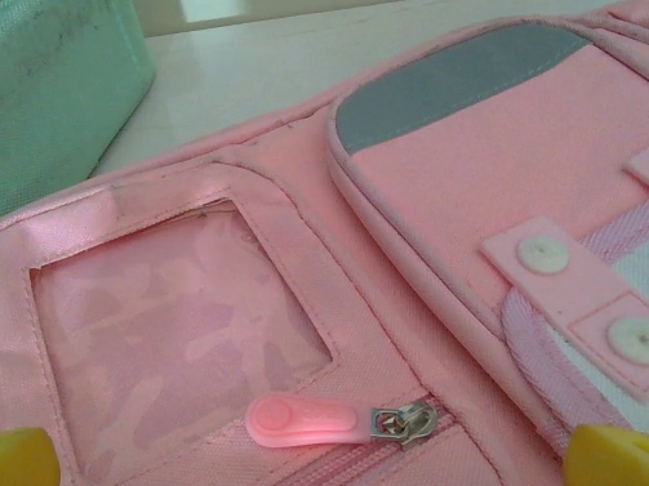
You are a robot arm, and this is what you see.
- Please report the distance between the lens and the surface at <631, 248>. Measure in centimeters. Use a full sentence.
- The surface at <631, 248> has a depth from the camera of 14.7 centimeters.
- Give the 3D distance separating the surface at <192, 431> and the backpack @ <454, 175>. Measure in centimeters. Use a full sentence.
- Measured point to point, the surface at <192, 431> and the backpack @ <454, 175> are 11.5 centimeters apart.
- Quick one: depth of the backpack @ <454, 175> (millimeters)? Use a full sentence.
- From the lens, the backpack @ <454, 175> is about 174 millimeters away.
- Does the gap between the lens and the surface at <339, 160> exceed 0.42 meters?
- no
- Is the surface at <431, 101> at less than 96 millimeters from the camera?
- no
